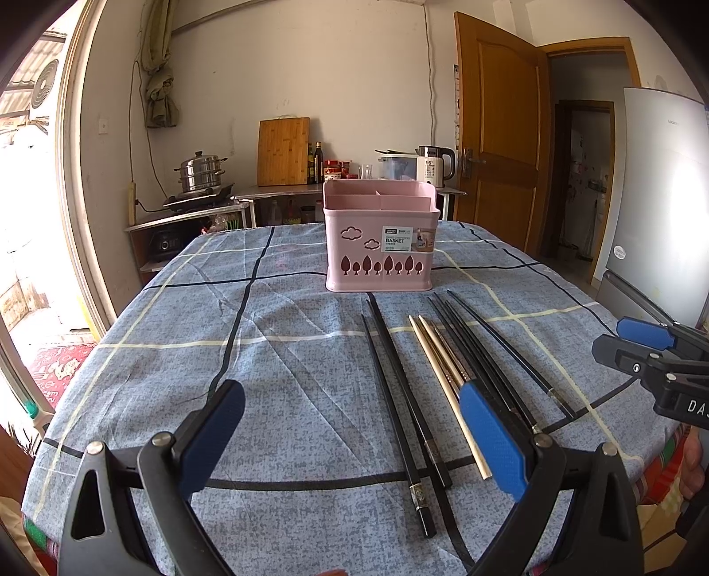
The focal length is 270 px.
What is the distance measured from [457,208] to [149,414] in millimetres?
1637

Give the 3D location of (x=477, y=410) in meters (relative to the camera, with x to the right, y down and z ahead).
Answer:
(0.048, 0.040, 0.089)

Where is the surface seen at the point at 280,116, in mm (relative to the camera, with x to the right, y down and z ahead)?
(-430, -1152, 1338)

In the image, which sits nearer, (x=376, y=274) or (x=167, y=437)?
(x=167, y=437)

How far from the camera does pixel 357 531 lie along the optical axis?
0.114 m

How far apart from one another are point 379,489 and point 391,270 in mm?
271

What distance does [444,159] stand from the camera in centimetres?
123.4

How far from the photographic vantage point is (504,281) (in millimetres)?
386

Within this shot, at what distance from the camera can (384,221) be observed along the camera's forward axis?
1.042 ft

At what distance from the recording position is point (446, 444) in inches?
6.55

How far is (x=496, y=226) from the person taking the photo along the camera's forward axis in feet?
5.046

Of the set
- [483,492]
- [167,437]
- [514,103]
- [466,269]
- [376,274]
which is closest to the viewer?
[167,437]

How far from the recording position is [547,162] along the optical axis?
133.4 cm

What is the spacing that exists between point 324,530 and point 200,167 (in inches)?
60.13

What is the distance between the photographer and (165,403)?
184mm

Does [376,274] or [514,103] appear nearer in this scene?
[376,274]

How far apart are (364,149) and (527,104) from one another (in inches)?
45.93

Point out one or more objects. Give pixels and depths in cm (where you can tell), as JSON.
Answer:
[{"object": "blue plaid cloth", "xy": [288, 355], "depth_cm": 24.8}, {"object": "pink utensil basket", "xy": [381, 239], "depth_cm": 33.1}, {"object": "wooden door", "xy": [501, 133], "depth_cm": 121.8}, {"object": "fridge", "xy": [665, 200]}, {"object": "kettle", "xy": [437, 164], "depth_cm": 120.6}, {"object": "cutting board", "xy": [284, 151], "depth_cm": 140.7}]
